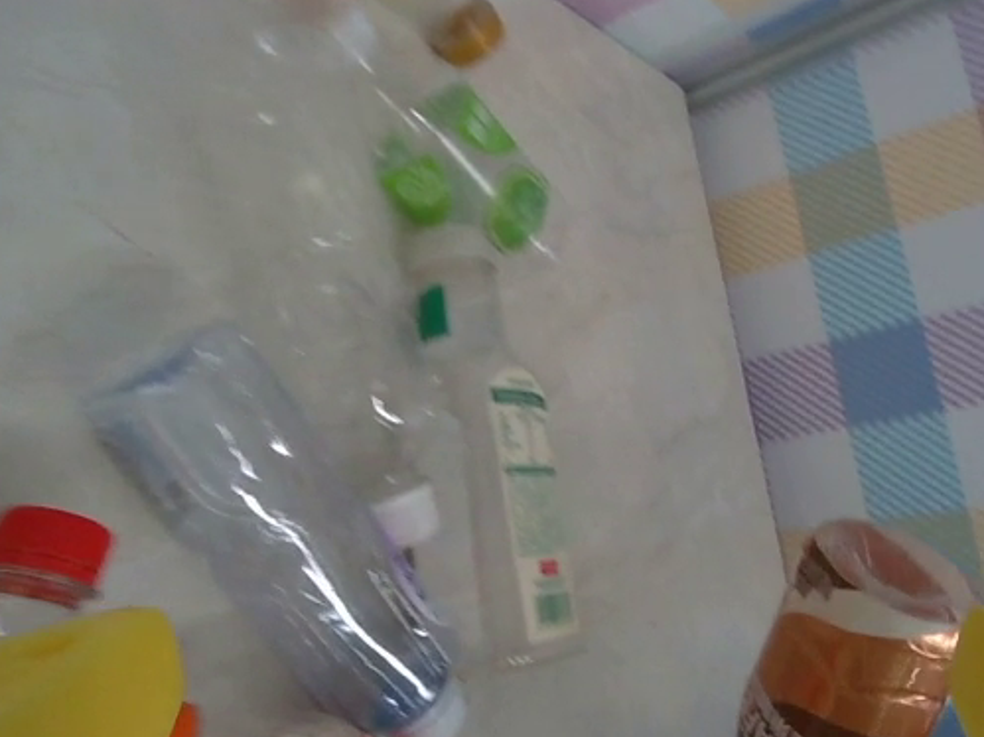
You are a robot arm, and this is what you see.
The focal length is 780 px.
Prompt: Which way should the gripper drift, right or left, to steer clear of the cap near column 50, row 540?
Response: Right.

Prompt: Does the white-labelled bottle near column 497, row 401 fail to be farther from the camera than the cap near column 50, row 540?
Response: No.

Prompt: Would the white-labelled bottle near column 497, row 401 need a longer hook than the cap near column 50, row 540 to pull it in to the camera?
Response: Yes.

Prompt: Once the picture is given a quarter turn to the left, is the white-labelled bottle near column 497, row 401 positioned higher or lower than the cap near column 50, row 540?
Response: Higher.

